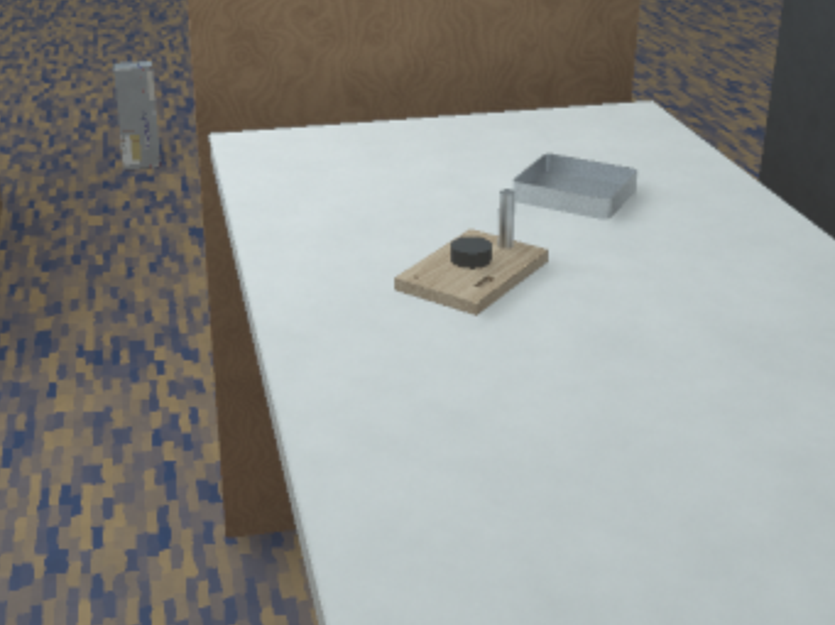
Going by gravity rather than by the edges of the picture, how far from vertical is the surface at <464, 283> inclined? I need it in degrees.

90

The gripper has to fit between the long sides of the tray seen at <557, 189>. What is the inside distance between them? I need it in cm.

9

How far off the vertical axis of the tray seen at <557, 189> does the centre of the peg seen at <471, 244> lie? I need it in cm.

21

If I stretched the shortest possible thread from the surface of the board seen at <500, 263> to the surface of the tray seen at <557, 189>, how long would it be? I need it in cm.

10

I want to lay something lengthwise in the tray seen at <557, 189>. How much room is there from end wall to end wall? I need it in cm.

10

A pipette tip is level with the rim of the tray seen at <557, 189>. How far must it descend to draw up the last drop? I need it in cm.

2

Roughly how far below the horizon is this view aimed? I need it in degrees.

28

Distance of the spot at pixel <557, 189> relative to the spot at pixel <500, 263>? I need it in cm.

16

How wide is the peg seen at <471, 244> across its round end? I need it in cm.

4

